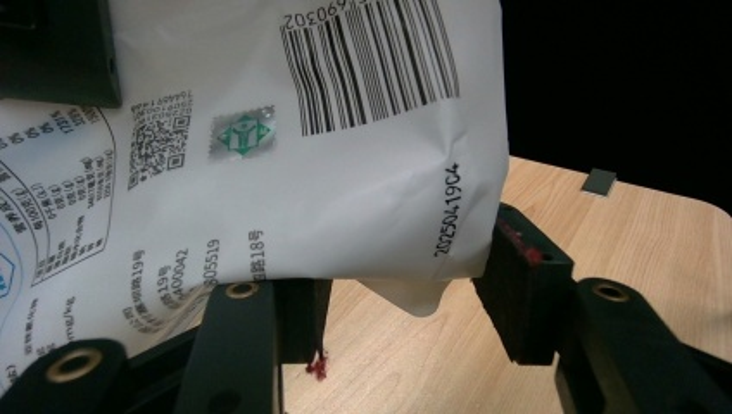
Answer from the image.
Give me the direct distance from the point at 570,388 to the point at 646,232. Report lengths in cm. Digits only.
27.8
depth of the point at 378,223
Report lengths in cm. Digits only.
6.0
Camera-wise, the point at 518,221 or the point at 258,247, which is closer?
point at 258,247
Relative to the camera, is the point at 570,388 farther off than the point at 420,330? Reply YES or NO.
NO
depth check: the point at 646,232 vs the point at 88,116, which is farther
point at 646,232
